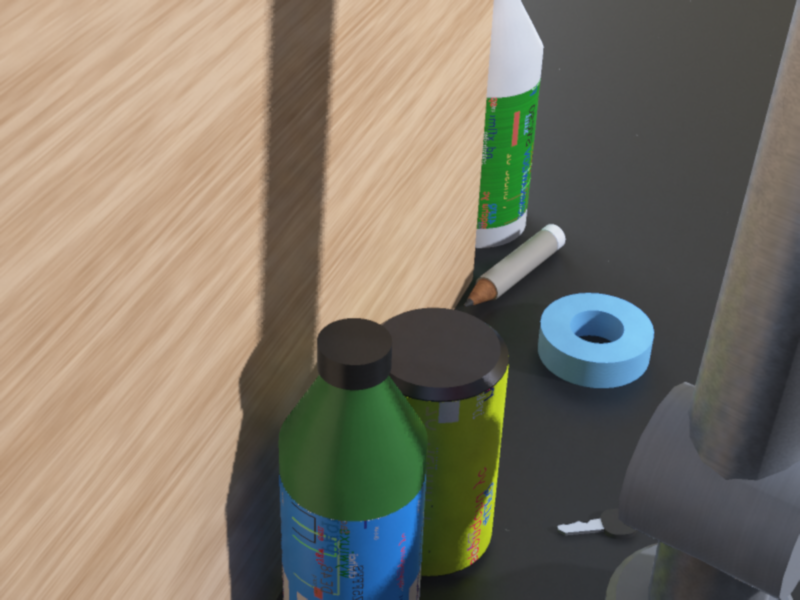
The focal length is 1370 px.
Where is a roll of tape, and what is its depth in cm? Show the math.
Pixel: (590, 356)
Edge pixels: (539, 332), (650, 348)
Size in pixels = √((650 − 539)² + (348 − 332)²) = 112 px
Real size ≈ 6.4 cm
Depth = focal length × real size ÷ size in pixels = 1370 × 6.4 ÷ 112 = 78.3 cm
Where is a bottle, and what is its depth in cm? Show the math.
Pixel: (352, 475)
Edge pixels: (279, 459), (426, 459)
Size in pixels = 426 − 279 = 147 px
Real size ≈ 6.1 cm
Depth = focal length × real size ÷ size in pixels = 1370 × 6.1 ÷ 147 = 56.9 cm
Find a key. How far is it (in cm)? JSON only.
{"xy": [601, 525], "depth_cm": 70.0}
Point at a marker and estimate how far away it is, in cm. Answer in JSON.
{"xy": [516, 265], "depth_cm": 86.0}
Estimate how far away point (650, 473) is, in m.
0.557
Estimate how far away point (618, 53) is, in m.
1.132
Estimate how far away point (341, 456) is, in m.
0.548
